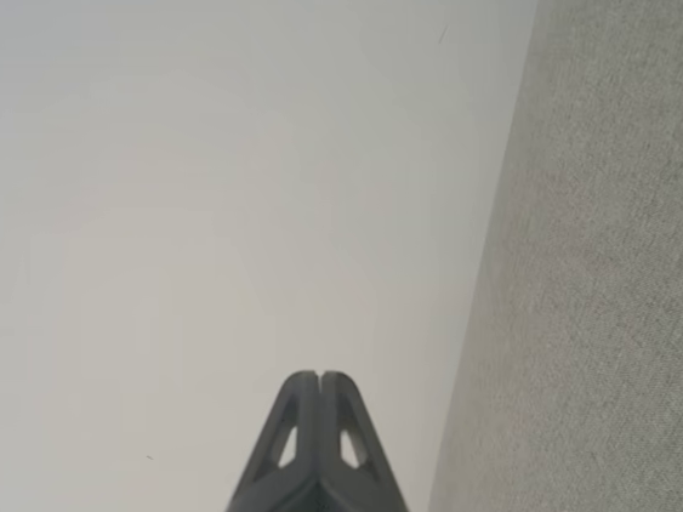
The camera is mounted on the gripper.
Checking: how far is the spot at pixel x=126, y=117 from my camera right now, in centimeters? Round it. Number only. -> 50
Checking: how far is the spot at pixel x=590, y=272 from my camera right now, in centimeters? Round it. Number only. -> 25
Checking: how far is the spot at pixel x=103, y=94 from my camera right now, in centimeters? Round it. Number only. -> 49
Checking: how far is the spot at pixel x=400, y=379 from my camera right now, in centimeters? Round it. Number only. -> 62
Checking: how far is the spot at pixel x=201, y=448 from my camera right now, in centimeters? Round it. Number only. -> 63
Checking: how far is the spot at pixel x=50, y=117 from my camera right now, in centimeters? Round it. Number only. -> 49
